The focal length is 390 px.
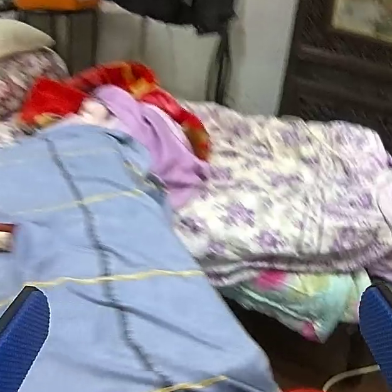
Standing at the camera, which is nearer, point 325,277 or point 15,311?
point 15,311

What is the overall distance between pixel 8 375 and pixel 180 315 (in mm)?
274

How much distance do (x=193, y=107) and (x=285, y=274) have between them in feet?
2.43

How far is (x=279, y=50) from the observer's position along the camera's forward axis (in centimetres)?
149.1

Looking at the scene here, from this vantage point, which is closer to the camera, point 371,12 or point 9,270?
point 9,270

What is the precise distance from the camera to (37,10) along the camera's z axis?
1429 mm

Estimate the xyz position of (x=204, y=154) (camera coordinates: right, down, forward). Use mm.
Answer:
(22, -113, 1039)

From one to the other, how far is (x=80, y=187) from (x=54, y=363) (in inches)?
11.03

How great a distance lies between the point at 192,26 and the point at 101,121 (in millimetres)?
561

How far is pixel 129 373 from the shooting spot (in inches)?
11.24

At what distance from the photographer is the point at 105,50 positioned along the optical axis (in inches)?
68.86

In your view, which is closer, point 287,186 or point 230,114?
point 287,186

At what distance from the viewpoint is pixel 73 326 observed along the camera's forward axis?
1.047 feet

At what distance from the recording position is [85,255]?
0.40 m

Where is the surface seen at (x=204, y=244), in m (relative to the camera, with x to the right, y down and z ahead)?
(0.015, 0.089, 0.704)

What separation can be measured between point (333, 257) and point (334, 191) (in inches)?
5.13

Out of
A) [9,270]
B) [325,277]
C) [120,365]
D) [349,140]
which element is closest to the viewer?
[120,365]

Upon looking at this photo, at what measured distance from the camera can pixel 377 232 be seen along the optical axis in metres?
0.63

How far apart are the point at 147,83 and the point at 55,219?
0.79m

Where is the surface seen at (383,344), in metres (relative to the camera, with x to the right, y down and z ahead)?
(0.052, 0.042, 0.095)

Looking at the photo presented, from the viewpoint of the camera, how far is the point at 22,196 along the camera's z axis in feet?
1.59

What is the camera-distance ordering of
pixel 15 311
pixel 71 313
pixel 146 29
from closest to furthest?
pixel 15 311
pixel 71 313
pixel 146 29

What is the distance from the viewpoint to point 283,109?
1338 mm
